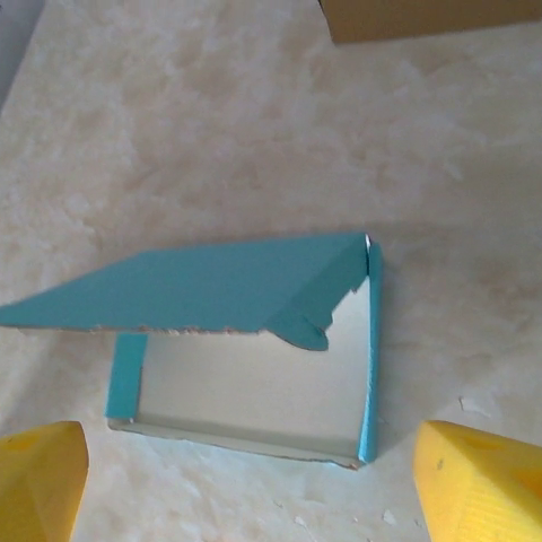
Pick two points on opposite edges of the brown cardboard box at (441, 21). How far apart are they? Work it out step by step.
Real size ≈ 14.1 cm
Edge pixels: (328, 21), (529, 21)
Size in the image = 529 - 328 = 201 px
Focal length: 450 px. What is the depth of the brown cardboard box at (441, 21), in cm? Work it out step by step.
Depth = focal length · real size / size in the image = 450 · 14.1 / 201 = 31.6 cm
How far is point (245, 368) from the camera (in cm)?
32.3
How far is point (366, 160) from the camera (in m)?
0.326
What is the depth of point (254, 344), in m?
0.325
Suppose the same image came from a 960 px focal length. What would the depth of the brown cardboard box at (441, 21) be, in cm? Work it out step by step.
Depth = focal length · real size / size in the image = 960 · 14.1 / 201 = 67.3 cm
